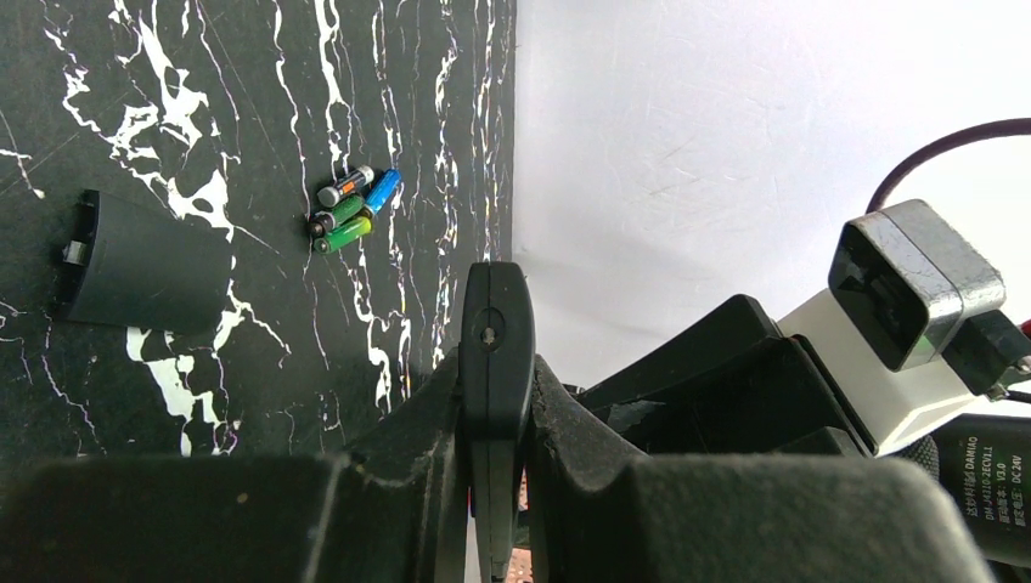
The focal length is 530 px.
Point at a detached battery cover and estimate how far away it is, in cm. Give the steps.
Position in the image: (148, 266)
Opposite edges: (138, 326), (154, 213)
Size in pixels = √((154 − 138)² + (326 − 213)²) = 114 px
Real size ≈ 3.7 cm
Distance = focal length × real size / size in pixels = 530 × 3.7 / 114 = 17.2 cm
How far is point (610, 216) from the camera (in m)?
0.718
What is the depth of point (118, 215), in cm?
15.7
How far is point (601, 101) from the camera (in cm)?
66.1
